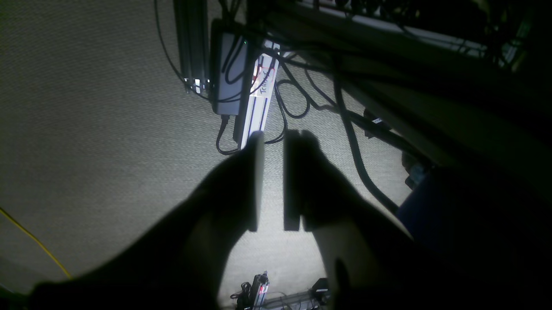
Estimate the distance between the camera and the point at <156, 55>.
1: 41.0 inches
2: 23.5 inches
Answer:
2: 23.5 inches
How far off is the point at <167, 123> from whoever took this picture?
1: 219.8 inches
2: 55.3 inches
3: 110.3 inches
4: 27.8 inches
Answer:
4: 27.8 inches
For this image, is the camera closer to the point at <146, 211> or not, when compared with the point at <101, 118>?
1: Yes
2: No
Answer:
2: No
From the camera, how far is the point at <117, 192>?
1: 31.9 inches
2: 19.2 inches
Answer:
1: 31.9 inches
Give me the depth of the point at <13, 218>.
1: 13.2 inches
2: 46.2 inches
3: 20.0 inches
4: 30.4 inches
Answer:
4: 30.4 inches
What's the range from the camera to the point at <71, 61>?
1: 22.1 inches
2: 32.7 inches
Answer:
1: 22.1 inches
Now find how far the point at <117, 192> is from the point at <71, 61>.
1: 31.4 inches
2: 17.2 inches
Answer:
2: 17.2 inches
